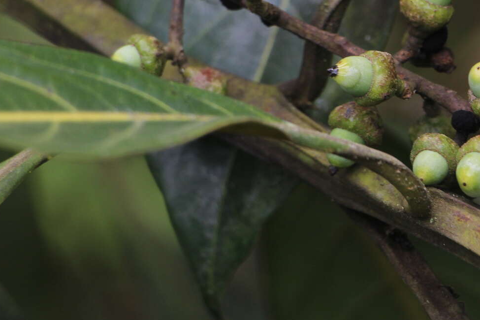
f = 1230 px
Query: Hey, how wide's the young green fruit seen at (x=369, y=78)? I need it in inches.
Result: I'd say 0.3in.
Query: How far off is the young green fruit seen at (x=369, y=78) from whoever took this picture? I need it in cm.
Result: Looks like 19.0cm.
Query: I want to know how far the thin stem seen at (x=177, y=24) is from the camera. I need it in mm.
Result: 209mm, roughly.
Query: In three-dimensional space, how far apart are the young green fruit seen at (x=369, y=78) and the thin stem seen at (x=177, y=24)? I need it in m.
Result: Straight line: 0.039m.
